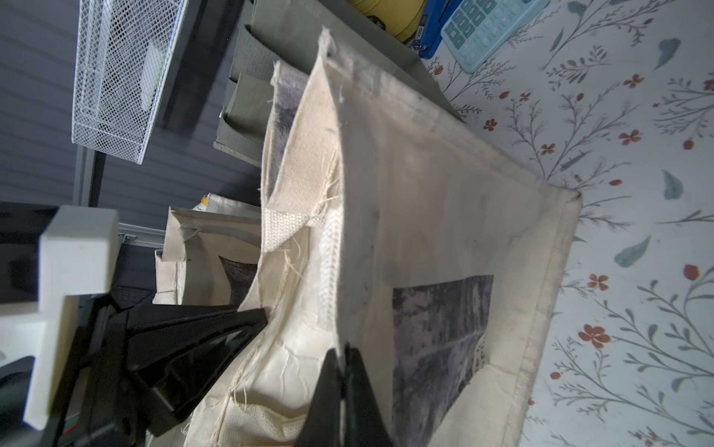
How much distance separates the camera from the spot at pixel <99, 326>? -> 132 millimetres
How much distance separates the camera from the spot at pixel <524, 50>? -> 332 millimetres
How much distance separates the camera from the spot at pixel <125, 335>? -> 128 millimetres
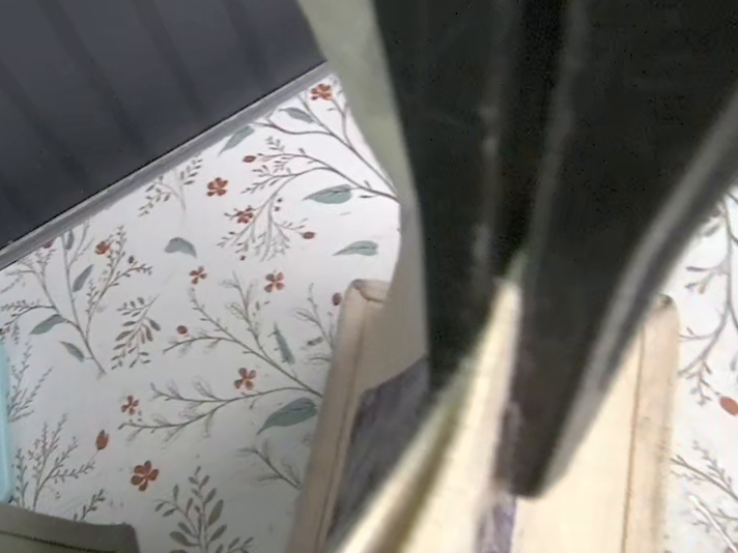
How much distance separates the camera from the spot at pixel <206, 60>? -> 535 millimetres
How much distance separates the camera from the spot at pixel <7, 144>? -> 498 millimetres
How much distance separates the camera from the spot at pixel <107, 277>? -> 466 millimetres
